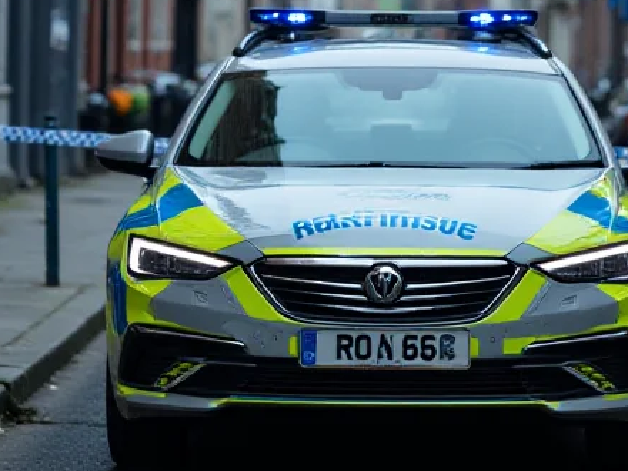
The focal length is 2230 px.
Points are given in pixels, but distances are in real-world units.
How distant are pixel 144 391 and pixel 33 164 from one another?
774 inches

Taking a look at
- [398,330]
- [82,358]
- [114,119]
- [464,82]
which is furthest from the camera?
[114,119]

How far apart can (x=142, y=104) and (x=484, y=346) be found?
26.4 meters

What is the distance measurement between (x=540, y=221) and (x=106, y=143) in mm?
2179

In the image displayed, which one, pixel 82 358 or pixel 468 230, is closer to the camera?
pixel 468 230

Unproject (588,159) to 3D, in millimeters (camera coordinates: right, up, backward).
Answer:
(1035, 287, -8373)

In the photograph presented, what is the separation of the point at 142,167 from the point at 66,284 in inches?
204

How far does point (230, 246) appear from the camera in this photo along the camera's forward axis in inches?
288

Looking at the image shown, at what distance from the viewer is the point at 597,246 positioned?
739 cm

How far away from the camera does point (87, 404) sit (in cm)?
962

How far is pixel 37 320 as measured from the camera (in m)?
11.7

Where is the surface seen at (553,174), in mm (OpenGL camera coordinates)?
(874, 221, -8130)

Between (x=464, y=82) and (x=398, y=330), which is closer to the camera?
(x=398, y=330)

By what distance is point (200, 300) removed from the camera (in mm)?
7300

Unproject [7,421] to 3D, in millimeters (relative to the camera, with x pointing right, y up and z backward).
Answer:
(-1232, -749, -9058)

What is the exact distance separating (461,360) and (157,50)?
130 ft

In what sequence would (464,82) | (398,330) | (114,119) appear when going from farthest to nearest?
(114,119), (464,82), (398,330)

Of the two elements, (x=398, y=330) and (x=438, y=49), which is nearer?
(x=398, y=330)

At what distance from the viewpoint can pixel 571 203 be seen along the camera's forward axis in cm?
768

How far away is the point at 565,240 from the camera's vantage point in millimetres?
7353

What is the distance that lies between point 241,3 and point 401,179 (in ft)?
219

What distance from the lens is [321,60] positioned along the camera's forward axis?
8.98m

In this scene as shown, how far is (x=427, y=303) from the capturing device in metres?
7.21
